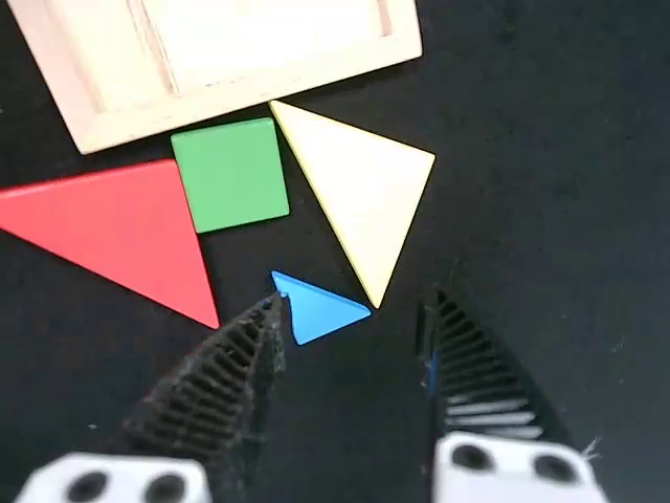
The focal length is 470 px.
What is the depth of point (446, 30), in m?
0.181
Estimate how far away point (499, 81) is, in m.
0.195
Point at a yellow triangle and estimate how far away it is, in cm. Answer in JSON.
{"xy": [361, 189], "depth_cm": 18.7}
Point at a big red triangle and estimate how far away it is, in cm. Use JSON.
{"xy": [116, 236], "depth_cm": 16.6}
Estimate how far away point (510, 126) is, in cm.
20.3
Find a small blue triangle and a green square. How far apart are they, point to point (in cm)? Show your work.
Small blue triangle: pixel (316, 310), depth ≈ 19.7 cm
Green square: pixel (231, 173), depth ≈ 17.0 cm
Difference across the image ≈ 6.1 cm
Depth difference = 19.7 − 17.0 = 2.7 cm
Distance = √(difference across the image² + depth difference²) = √(6.1² + 2.7²) = 6.7 cm
